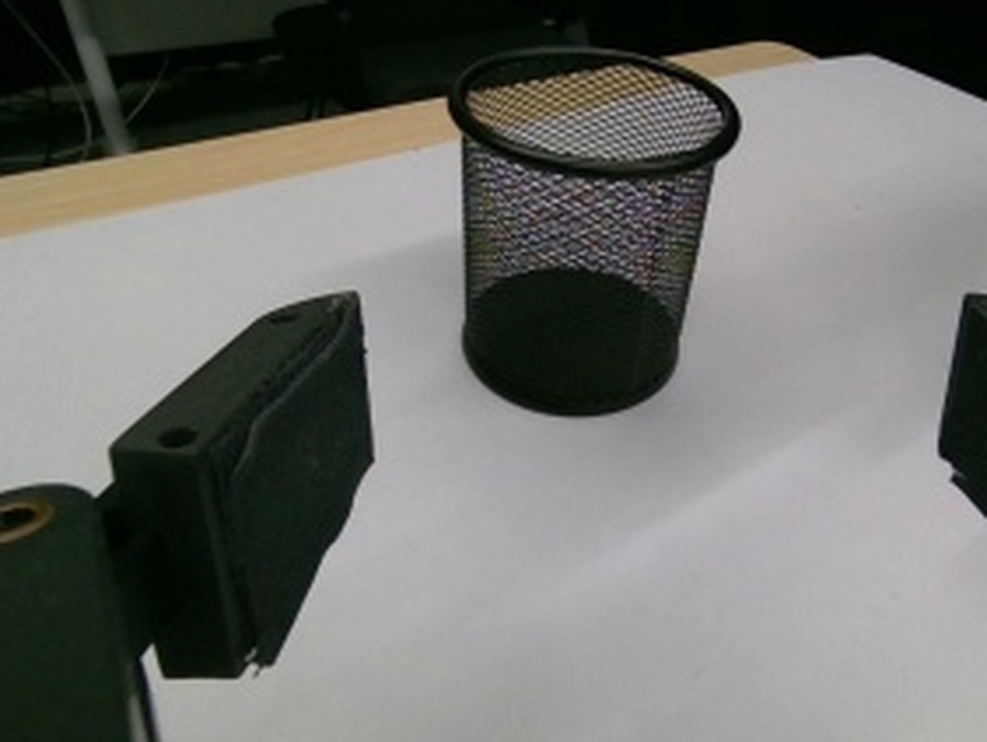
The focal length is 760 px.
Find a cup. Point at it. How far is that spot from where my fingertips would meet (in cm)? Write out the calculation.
Where the fingertips would meet: pixel (677, 350), depth ≈ 11.2 cm
Cup: pixel (596, 127), depth ≈ 27.3 cm
Ahead = object depth - fingertip depth = 27.3 - 11.2 = 16.1 cm
Right of the fingertips ≈ -1.4 cm
Down from the fingertips ≈ -7.7 cm
Straight-line distance = sqrt(ahead^2 + right^2 + down^2) = sqrt(16.1^2 + (-1.4)^2 + (-7.7)^2) = 17.9 cm
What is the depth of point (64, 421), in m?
0.24
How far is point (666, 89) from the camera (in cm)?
26.2
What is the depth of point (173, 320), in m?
0.29
